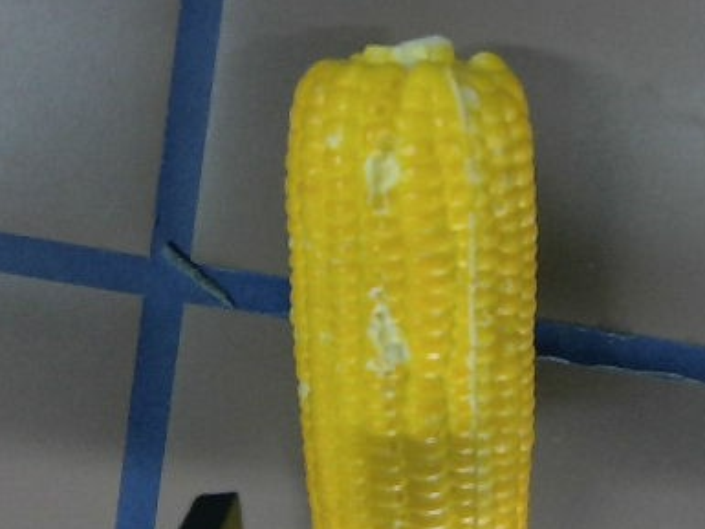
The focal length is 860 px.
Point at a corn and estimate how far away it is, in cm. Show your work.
Position in the image: (416, 346)
Endpoints: (293, 338), (533, 338)
Apparent size = 533 - 293 = 240 px
True size ≈ 5.1 cm
Depth = focal length · true size / apparent size = 860 · 5.1 / 240 = 18.3 cm
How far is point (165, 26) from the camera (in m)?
0.20
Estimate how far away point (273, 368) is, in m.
0.21
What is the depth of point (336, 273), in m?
0.17
